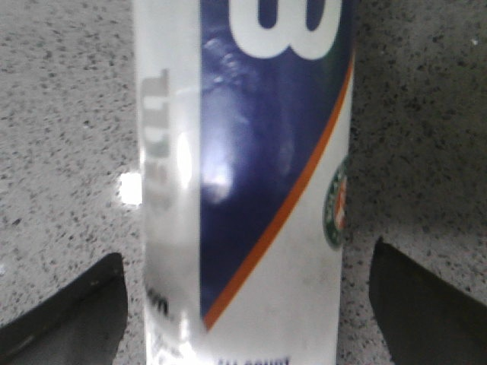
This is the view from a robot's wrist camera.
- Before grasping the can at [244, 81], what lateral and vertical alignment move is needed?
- Left 0.2 centimeters / up 6.1 centimeters
